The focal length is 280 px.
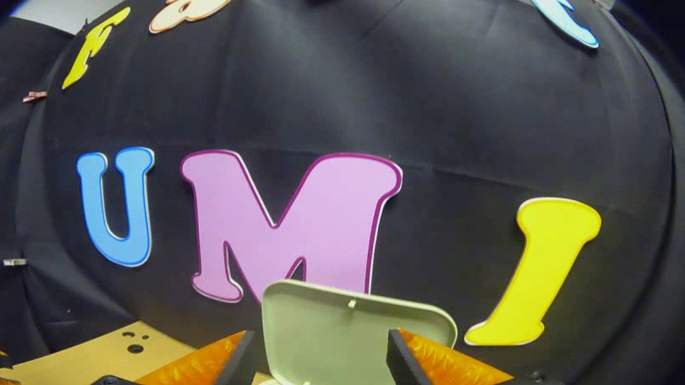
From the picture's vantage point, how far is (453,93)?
0.311m

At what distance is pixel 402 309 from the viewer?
19.3cm

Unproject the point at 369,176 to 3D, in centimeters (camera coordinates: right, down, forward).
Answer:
(3.5, -2.3, 34.3)

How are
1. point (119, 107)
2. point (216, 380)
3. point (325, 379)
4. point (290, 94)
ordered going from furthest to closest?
1. point (119, 107)
2. point (290, 94)
3. point (325, 379)
4. point (216, 380)

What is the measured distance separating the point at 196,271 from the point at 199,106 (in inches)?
13.27

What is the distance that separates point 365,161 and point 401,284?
0.644 ft

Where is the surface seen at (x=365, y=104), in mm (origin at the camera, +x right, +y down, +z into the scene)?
(32, -132, 339)

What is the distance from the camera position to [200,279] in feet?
1.410

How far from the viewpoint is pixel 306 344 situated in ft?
0.763

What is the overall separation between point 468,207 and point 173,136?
1.580 feet

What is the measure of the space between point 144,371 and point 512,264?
2.799 feet

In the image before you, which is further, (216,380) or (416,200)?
(416,200)

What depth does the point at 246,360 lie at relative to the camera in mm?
101

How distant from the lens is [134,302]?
53.4 cm

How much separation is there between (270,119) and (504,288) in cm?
43.7

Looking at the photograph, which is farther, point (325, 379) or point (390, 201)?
point (390, 201)

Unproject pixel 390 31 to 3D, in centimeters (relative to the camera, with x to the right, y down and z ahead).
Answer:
(7.3, -26.5, 32.1)

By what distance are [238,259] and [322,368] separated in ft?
0.802

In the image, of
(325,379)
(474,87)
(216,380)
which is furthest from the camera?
(474,87)

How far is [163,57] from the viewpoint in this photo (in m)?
0.383

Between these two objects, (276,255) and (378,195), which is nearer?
(378,195)

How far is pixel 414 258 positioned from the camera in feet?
1.133

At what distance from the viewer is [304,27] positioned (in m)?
0.349
